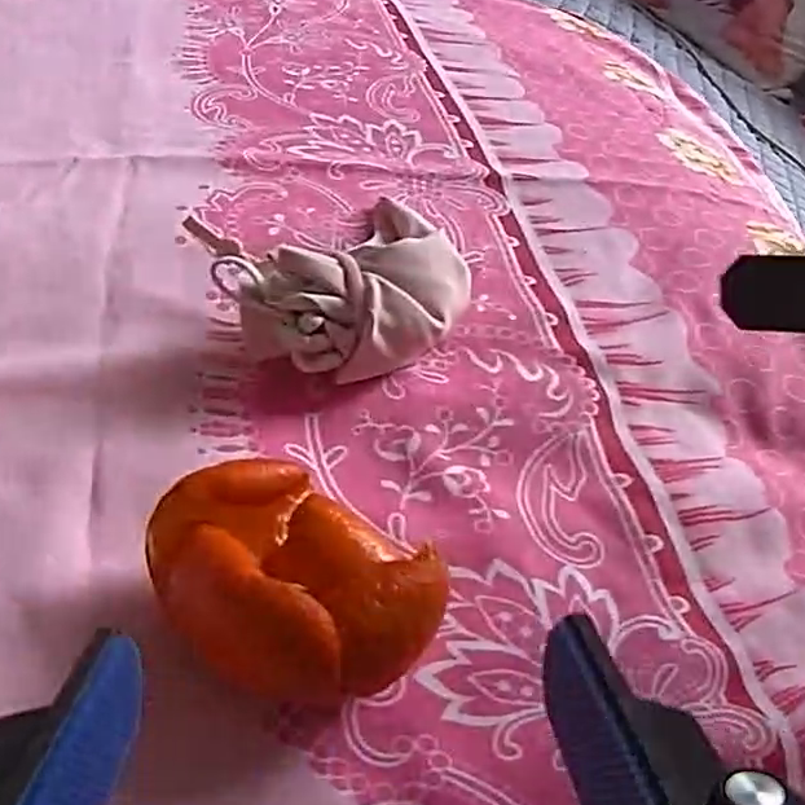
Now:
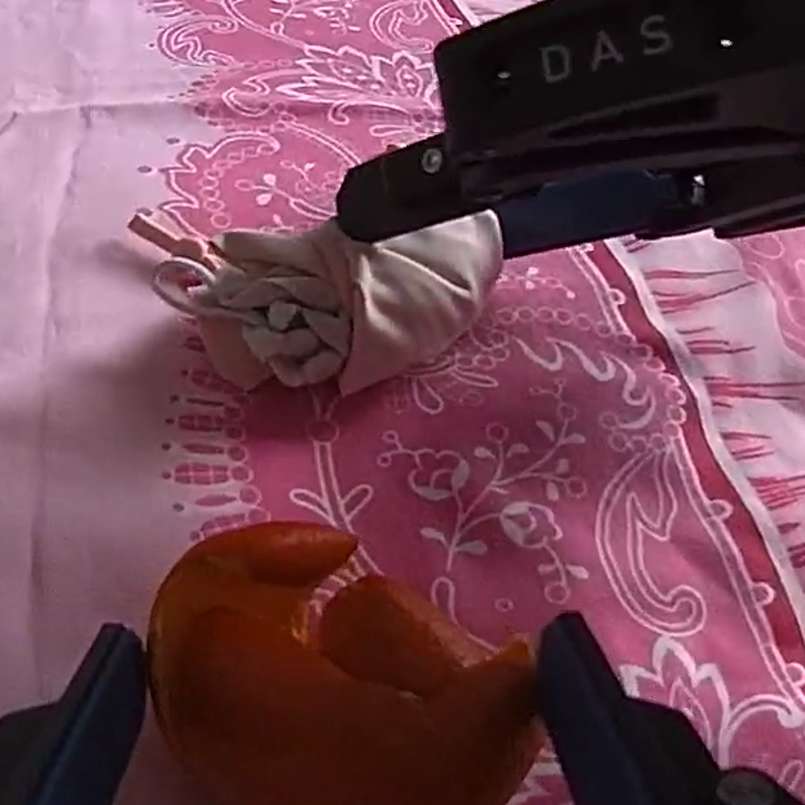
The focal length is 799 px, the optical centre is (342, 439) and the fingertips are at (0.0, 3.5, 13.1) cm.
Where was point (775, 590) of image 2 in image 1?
[664, 542]
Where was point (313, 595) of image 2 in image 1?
[276, 514]
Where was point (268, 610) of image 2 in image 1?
[238, 523]
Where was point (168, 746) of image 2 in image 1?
[164, 615]
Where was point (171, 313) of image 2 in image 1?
[202, 314]
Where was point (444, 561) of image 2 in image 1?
[398, 502]
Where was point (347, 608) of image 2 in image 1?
[294, 522]
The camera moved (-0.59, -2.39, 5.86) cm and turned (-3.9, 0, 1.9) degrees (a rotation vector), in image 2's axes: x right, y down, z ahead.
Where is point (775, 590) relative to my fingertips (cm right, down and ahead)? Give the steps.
Same point in image 1: (664, 542)
Lens distortion: too large to triangulate
Depth by eye ~ 16.8 cm
Right of the camera ~ 10.4 cm
Down from the camera ~ 3.6 cm
Offset = (right, down, depth) - fingertips = (10.4, 3.6, 16.8) - (0.0, 3.5, 13.1) = (10.4, 0.1, 3.7) cm
Would closing now pinch that exact spot? no
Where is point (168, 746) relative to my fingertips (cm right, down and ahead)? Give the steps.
Same point in image 1: (164, 615)
Lens distortion: too large to triangulate
Depth by eye ~ 12.2 cm
Right of the camera ~ -2.8 cm
Down from the camera ~ 5.0 cm
Offset = (right, down, depth) - fingertips = (-2.8, 5.0, 12.2) - (0.0, 3.5, 13.1) = (-2.8, 1.5, -0.9) cm
Would closing now pinch that exact spot? maybe
